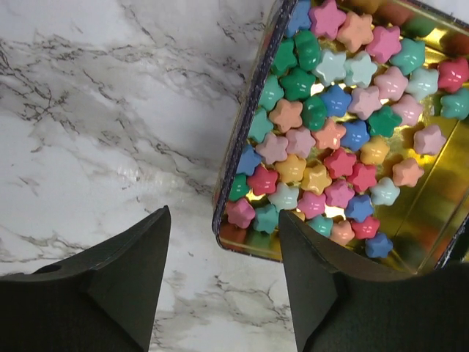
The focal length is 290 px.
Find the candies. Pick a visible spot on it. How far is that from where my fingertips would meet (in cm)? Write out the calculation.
Where the fingertips would meet: pixel (223, 216), depth ≈ 14.9 cm
Candies: pixel (337, 110), depth ≈ 20.3 cm
Ahead = object depth − fingertip depth = 20.3 − 14.9 = 5.4 cm
Right of the fingertips ≈ 7.8 cm
Down from the fingertips ≈ -6.8 cm
Straight-line distance = √(ahead² + right² + down²) = √(5.4² + 7.8² + (-6.8)²) = 11.7 cm
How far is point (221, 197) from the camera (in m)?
0.182
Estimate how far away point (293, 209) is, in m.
0.234
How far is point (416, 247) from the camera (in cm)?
23.0
